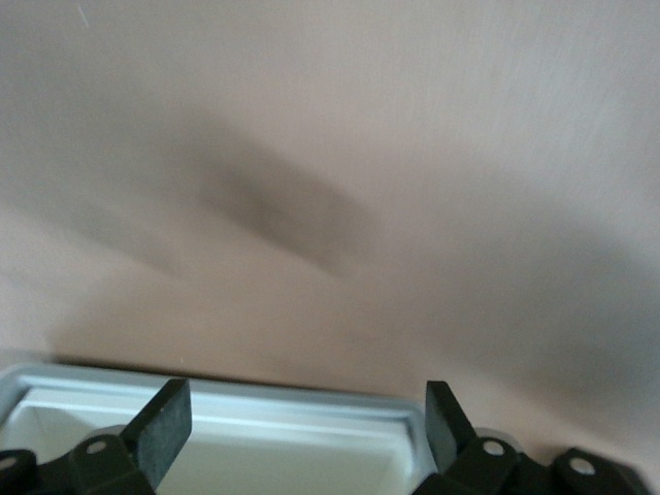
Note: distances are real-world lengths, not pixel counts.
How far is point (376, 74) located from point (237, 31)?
62mm

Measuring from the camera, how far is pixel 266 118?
7.36 inches

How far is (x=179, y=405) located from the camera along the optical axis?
14.2 centimetres

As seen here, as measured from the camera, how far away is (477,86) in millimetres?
178

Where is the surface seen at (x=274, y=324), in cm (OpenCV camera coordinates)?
(-3.7, 4.6, 25.3)

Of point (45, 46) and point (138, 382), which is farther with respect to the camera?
point (138, 382)

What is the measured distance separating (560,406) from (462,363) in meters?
0.092

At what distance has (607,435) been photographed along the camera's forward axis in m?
0.309

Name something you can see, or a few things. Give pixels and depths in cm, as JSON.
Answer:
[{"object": "drawer", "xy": [84, 384], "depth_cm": 25.5}]

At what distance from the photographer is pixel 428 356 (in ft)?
0.878

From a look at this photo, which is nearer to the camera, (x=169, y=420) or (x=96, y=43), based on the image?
(x=169, y=420)

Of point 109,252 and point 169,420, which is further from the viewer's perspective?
point 109,252

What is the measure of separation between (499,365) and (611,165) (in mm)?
144

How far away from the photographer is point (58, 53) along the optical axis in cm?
17.3

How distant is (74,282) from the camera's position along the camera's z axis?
0.236 meters

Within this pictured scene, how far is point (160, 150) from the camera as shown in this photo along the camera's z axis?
19.5 centimetres

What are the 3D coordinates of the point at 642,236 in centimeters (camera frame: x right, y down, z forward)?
(17.0, -0.8, 21.8)

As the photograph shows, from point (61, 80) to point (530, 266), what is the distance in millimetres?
256
